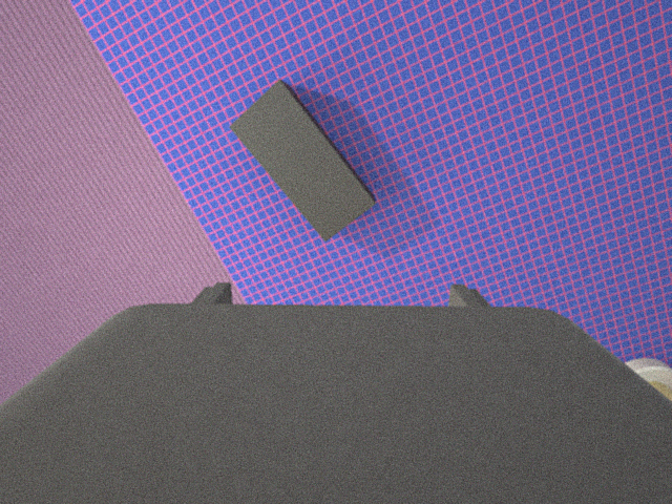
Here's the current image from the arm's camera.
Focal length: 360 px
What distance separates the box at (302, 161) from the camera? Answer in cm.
Close to 37.4 cm.

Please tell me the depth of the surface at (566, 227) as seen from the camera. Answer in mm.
Estimated at 428 mm.

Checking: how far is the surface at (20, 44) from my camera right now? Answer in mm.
Maybe 1233 mm.

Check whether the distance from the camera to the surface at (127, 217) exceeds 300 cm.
no

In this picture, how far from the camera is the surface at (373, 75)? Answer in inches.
That's 15.2 in.

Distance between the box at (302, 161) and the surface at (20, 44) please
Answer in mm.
About 1479 mm.

